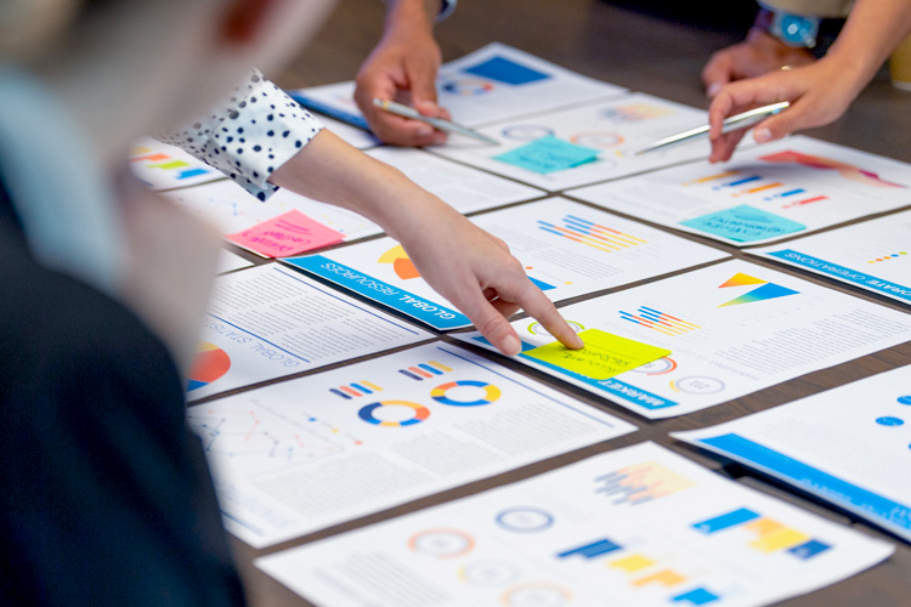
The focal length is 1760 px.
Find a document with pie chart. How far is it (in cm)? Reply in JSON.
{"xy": [380, 437], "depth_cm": 98.2}
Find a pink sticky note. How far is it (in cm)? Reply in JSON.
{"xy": [286, 236], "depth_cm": 127.6}
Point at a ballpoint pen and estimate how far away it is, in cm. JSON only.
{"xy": [725, 128], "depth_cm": 144.3}
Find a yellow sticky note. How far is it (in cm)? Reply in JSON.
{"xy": [599, 355], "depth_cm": 108.6}
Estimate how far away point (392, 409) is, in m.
1.012
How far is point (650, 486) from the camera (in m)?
0.941
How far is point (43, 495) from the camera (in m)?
0.651
